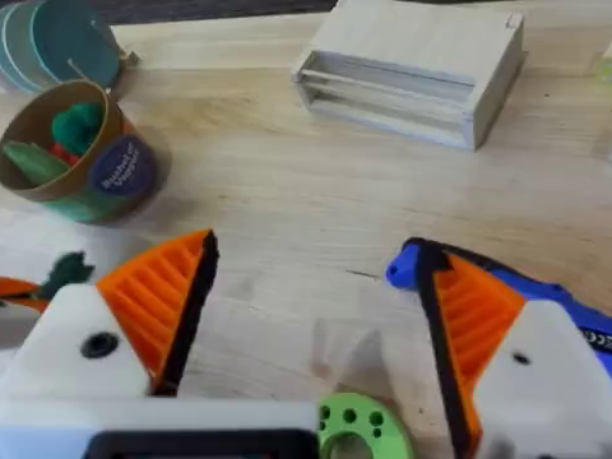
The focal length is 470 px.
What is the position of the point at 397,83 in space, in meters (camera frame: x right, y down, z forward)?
(0.085, -0.136, 0.434)

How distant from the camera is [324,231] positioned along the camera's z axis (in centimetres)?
42.5

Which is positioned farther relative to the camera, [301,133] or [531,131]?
[301,133]

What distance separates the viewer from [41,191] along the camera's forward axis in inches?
17.07

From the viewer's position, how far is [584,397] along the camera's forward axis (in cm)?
11.0

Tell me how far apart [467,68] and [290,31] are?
0.842 ft

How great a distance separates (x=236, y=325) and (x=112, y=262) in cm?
17.2

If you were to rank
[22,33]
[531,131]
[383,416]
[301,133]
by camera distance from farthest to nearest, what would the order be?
[22,33], [301,133], [531,131], [383,416]

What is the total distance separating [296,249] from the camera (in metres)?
0.426

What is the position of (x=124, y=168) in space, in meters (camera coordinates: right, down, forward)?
(-0.185, -0.062, 0.473)

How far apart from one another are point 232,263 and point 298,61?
0.207 metres

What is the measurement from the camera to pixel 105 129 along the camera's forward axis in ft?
1.445

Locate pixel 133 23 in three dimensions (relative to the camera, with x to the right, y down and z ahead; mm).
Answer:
(-890, -1062, 2384)

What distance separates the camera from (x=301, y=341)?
0.386 metres

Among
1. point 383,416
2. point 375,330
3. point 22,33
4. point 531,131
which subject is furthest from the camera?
point 22,33

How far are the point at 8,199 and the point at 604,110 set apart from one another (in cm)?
67.0

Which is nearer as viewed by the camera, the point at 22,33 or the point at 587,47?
the point at 587,47

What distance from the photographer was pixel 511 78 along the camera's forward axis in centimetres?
42.1

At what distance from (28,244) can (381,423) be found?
45.5 centimetres

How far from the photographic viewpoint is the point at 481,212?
38.4cm

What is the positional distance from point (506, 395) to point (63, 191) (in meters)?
0.437

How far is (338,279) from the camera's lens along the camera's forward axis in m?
0.400

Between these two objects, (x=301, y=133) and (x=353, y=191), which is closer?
(x=353, y=191)
